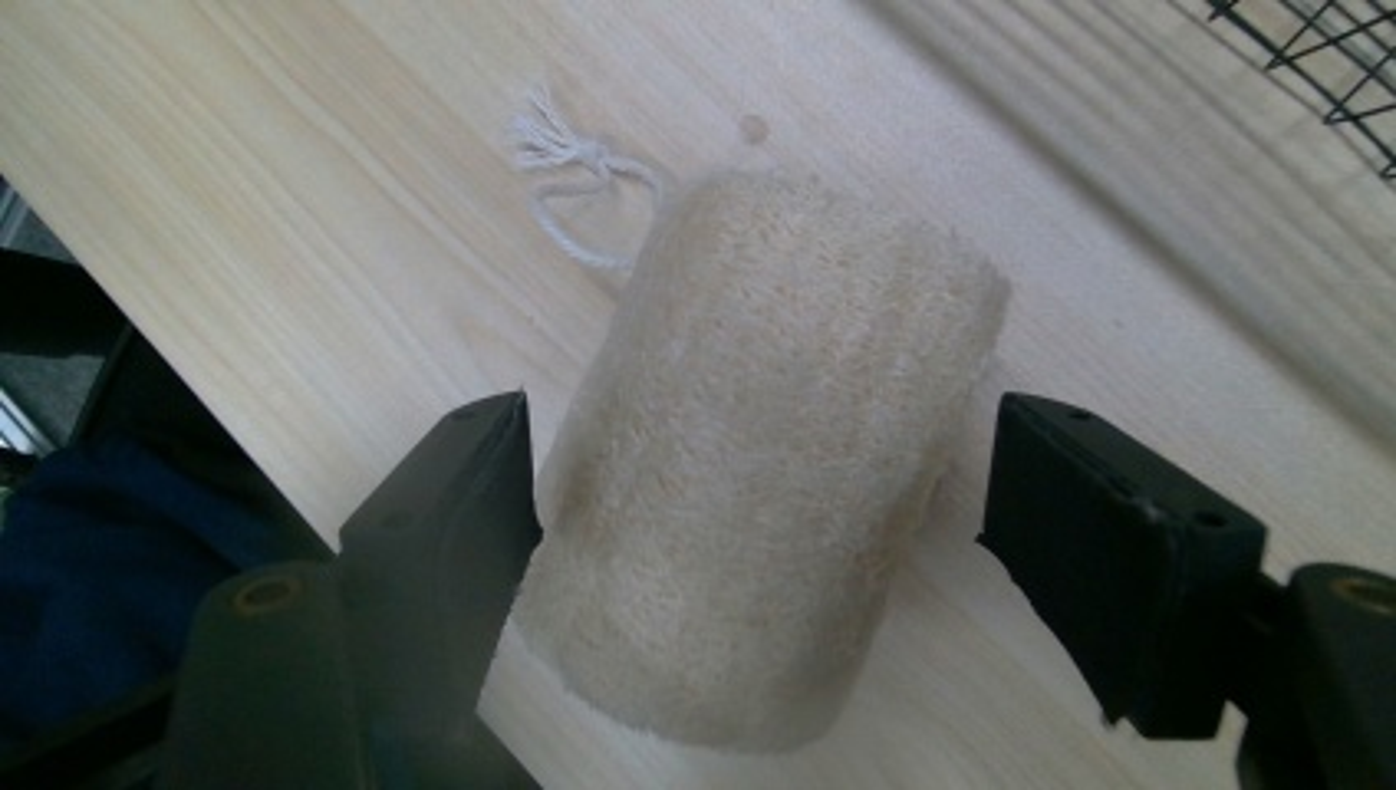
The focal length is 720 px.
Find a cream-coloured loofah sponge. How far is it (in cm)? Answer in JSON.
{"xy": [749, 455], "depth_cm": 9.7}
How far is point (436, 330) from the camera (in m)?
0.176
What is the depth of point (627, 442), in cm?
10.3
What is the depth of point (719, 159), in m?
0.154
